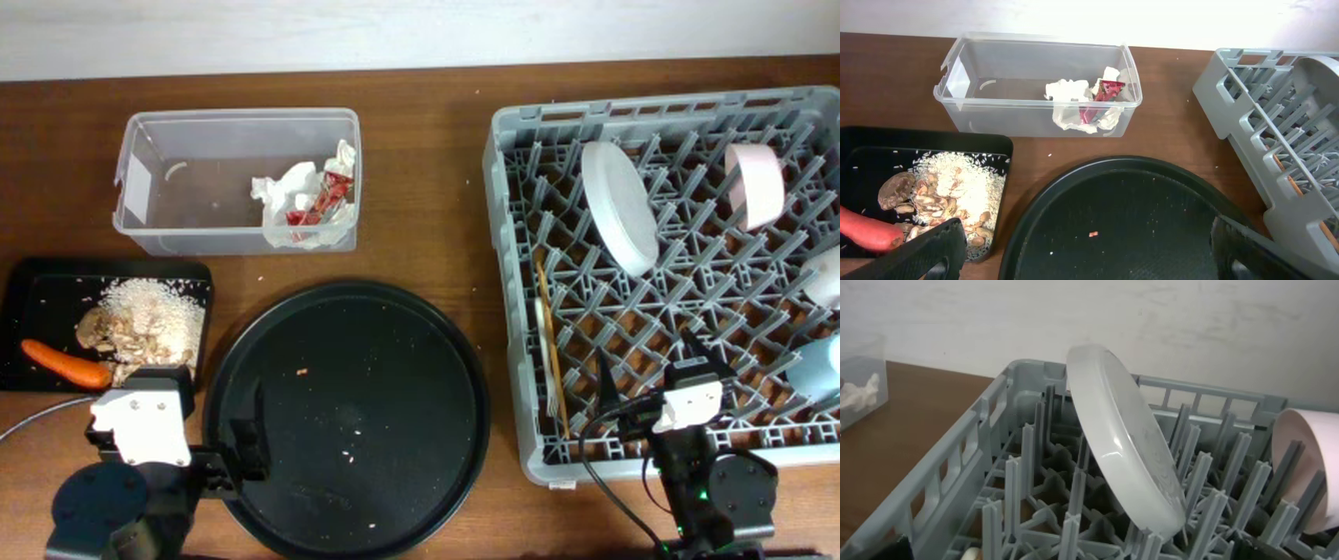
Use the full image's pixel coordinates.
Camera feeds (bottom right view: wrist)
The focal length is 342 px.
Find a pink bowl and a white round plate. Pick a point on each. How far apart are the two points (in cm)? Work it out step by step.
Pink bowl: at (1333, 466), depth ≈ 27.6 cm
White round plate: at (1124, 440), depth ≈ 22.4 cm
Difference in the image plane ≈ 18.1 cm
Depth difference = 27.6 - 22.4 = 5.2 cm
Straight-line distance = √(difference in the image plane² + depth difference²) = √(18.1² + 5.2²) = 18.8 cm
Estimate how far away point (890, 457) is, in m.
0.41
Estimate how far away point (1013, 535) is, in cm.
30.3
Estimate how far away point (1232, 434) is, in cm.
43.7
